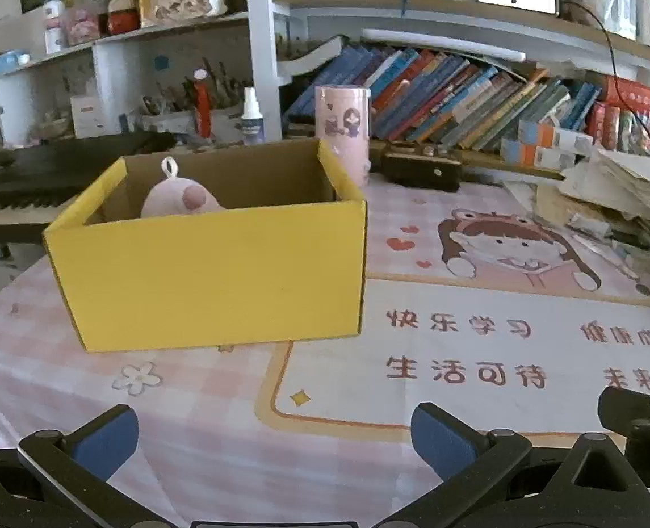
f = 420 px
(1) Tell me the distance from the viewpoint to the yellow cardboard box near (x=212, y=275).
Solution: 304 mm.
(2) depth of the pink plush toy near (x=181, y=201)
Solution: 339 mm.
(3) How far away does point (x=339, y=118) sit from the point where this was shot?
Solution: 620 mm.
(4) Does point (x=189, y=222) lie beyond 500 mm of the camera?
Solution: No.
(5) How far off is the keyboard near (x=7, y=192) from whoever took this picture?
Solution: 709 mm.
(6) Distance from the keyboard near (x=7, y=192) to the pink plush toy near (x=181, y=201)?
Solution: 670 mm.
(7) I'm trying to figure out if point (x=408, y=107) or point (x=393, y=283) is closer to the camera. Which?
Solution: Point (x=393, y=283).
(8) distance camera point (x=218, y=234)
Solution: 288 mm.
